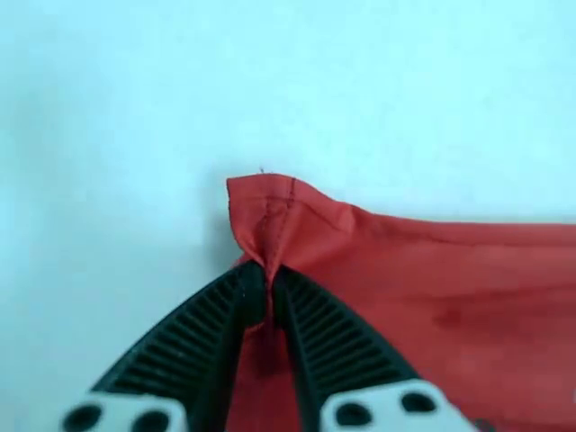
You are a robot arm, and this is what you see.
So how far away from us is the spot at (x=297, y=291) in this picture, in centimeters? It's roughly 11.8 cm from the lens.
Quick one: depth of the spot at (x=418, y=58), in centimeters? The camera is 15.2 cm from the spot at (x=418, y=58).
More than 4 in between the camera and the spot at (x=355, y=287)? Yes
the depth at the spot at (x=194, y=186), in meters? Maybe 0.156 m.
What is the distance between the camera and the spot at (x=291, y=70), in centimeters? 15.4 cm, roughly.
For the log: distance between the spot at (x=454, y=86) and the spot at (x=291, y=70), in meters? Somewhere around 0.060 m.
